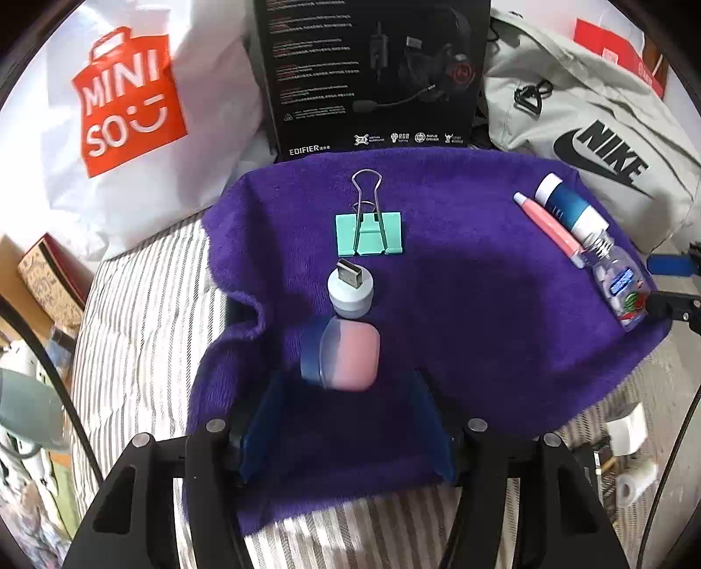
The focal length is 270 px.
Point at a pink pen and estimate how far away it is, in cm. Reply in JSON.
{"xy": [541, 218], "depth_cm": 17.8}
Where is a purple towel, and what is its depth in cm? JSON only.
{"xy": [480, 301], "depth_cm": 15.1}
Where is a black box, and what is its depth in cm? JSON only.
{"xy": [359, 74], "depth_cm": 16.9}
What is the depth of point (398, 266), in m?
0.17
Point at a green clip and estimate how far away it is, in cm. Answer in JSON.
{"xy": [371, 244], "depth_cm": 16.6}
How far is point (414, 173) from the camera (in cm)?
19.3
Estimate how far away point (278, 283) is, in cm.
15.9
